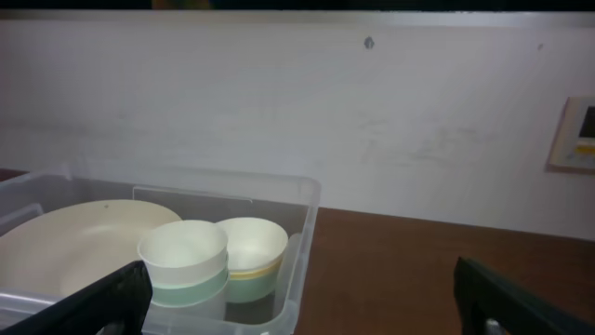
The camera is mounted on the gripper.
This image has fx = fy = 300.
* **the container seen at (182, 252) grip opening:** 7.4 centimeters
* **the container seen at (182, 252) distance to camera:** 27.9 centimeters
